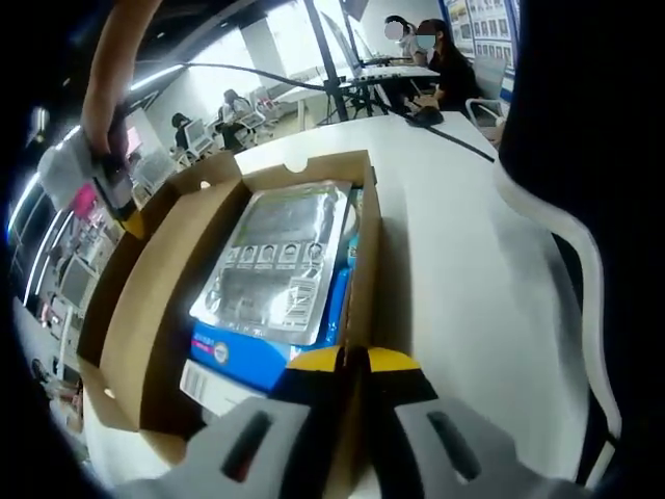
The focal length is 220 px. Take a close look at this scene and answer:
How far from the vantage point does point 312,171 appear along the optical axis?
0.218 metres

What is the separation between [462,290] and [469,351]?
0.058 meters

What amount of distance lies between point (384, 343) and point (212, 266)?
0.176m

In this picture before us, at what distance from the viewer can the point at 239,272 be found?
172 mm

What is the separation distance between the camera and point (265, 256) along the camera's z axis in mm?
177

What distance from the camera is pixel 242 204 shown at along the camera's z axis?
233 millimetres

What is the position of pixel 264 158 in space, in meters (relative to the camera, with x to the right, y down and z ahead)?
(-0.212, -0.243, 0.505)

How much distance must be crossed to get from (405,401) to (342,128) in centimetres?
56.8

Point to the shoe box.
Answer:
(156,281)

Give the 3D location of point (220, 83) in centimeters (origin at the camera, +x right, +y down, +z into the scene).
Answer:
(-241.4, -323.9, 274.9)

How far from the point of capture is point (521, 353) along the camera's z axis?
0.128m

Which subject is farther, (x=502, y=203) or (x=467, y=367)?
(x=502, y=203)

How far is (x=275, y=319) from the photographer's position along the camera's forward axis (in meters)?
0.140

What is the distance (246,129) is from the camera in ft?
9.153

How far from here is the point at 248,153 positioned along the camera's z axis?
58.3 cm

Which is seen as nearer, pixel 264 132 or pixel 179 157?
pixel 179 157

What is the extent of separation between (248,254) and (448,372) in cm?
19.7

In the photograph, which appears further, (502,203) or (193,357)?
(502,203)
